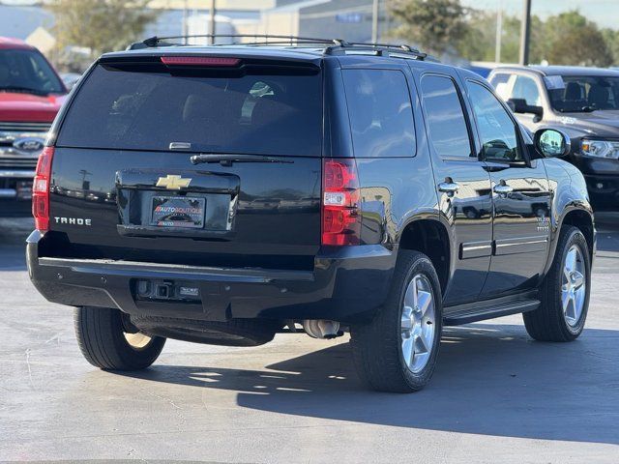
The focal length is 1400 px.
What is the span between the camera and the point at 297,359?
8664mm

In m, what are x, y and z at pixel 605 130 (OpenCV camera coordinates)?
(3.42, -1.18, 16.14)

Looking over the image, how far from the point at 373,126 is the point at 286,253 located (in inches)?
34.6

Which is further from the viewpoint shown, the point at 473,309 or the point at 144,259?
the point at 473,309

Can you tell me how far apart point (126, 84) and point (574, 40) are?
6281 cm

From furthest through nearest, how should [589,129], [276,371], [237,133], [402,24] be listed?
1. [402,24]
2. [589,129]
3. [276,371]
4. [237,133]

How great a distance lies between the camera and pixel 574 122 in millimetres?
16531

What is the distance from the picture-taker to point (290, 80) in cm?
705

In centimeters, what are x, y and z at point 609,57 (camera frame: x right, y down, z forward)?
(1463, -851, 6825)

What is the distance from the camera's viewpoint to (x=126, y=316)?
7832 mm

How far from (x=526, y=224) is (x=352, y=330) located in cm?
199

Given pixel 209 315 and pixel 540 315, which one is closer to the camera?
pixel 209 315

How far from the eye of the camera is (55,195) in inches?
286

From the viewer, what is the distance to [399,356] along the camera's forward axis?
7332mm

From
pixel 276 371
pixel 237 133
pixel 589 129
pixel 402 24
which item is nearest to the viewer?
pixel 237 133

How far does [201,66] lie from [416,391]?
2109 millimetres

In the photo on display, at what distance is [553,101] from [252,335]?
10.7 metres

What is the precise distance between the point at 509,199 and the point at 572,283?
127 centimetres

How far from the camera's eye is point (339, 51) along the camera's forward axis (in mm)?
7410

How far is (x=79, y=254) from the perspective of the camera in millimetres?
7254

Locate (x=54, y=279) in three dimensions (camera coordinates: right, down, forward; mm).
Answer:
(-1316, 247, 7234)

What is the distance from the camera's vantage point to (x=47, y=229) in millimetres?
7316
